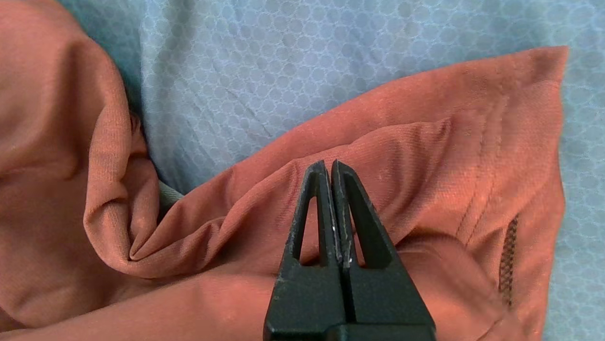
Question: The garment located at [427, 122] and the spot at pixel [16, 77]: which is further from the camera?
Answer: spot at pixel [16, 77]

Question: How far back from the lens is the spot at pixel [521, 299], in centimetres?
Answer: 13.7

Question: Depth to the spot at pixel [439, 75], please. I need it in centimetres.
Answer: 13.1

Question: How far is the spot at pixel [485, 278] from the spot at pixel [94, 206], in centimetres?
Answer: 19.3

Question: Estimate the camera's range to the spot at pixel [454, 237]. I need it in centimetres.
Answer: 13.6

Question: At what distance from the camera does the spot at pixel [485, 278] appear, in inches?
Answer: 5.3

